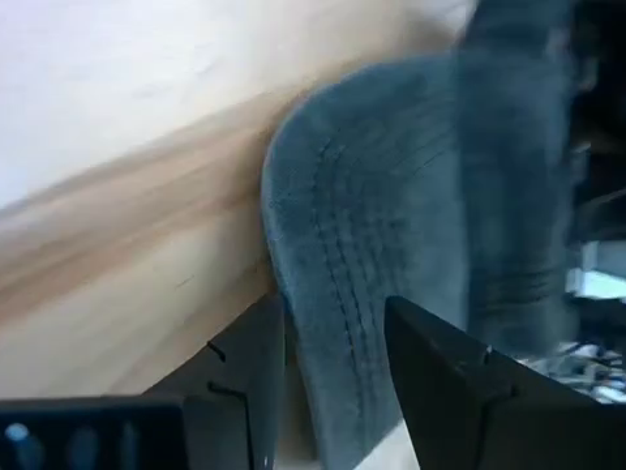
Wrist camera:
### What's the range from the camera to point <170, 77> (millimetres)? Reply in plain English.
Looks like 114 millimeters.

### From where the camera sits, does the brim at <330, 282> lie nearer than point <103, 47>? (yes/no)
No.

